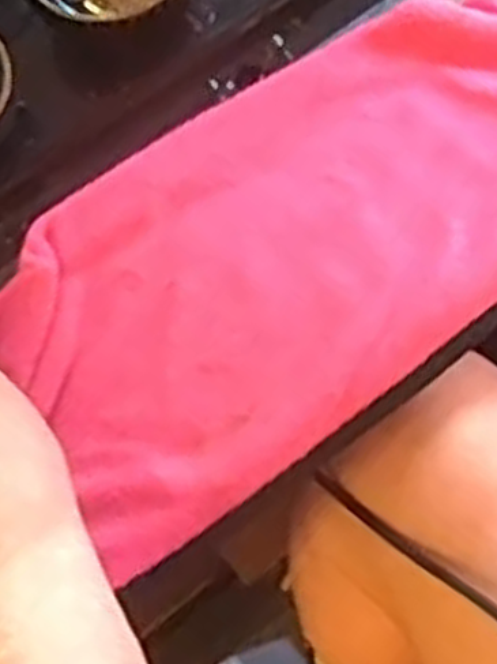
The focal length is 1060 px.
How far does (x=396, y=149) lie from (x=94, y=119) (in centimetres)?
13.7

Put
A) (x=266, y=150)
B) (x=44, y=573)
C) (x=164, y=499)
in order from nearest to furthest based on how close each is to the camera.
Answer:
(x=44, y=573)
(x=164, y=499)
(x=266, y=150)

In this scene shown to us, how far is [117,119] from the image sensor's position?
0.472 m

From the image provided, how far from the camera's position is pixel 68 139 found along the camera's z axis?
469 millimetres

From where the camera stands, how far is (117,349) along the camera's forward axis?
0.412 metres

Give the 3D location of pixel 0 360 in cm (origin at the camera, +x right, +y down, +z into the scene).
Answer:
(-9.0, 1.0, 40.6)

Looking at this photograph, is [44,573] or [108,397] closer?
[44,573]

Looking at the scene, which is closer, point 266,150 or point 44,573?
point 44,573

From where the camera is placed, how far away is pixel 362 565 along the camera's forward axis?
0.510 meters

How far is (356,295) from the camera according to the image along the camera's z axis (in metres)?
0.407

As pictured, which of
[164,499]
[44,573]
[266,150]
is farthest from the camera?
[266,150]

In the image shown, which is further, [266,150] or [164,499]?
[266,150]

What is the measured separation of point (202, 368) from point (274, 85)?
121 mm

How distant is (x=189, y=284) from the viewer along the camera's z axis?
1.366 feet

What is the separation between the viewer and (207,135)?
0.427 meters

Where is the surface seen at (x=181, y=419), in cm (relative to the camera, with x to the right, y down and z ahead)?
(-2.4, 3.1, 40.1)

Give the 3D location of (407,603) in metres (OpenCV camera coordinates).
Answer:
(0.072, 0.121, 0.486)

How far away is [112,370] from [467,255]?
0.143 m

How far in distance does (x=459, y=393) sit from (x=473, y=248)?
9.0 centimetres

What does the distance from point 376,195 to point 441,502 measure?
0.136 metres

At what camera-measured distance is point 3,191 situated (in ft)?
1.519

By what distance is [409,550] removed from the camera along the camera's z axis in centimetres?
46.6

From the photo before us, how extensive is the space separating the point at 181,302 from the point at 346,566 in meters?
0.186
